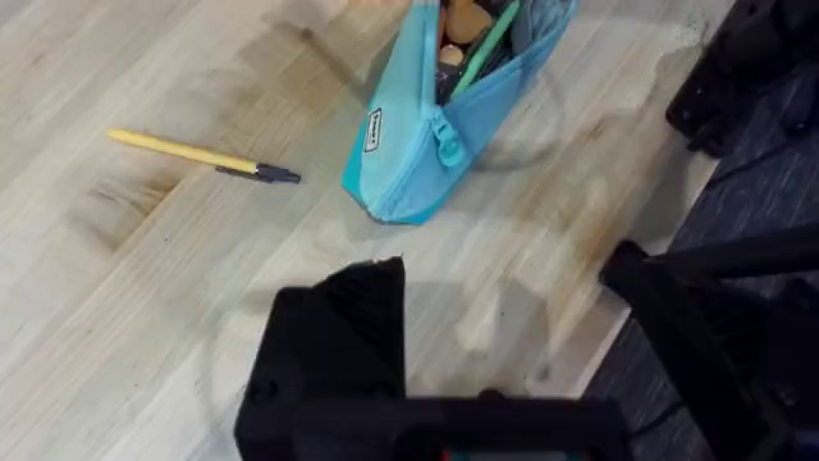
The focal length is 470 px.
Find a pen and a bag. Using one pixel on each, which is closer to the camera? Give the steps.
Pen: pixel (205, 158), depth ≈ 36.0 cm
Bag: pixel (429, 129), depth ≈ 29.6 cm
Compare the depths: 29.6 < 36.0
Closer to the camera: bag
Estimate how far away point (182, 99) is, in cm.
37.3
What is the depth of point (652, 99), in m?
0.440
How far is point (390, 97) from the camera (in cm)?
33.1
